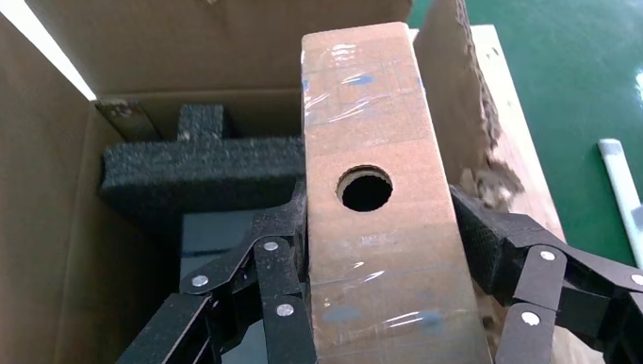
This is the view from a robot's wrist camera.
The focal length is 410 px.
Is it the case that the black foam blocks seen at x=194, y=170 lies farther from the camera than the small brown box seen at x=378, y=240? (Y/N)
Y
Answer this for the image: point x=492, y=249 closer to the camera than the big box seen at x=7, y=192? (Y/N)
Y
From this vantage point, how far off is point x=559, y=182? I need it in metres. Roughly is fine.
Approximately 1.20 m.
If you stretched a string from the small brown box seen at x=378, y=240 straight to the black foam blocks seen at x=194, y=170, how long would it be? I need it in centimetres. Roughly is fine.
That's roughly 28 cm.
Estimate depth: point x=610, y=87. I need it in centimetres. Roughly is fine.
Estimated at 133 cm.
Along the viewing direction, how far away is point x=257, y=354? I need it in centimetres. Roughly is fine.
About 40 cm from the camera.
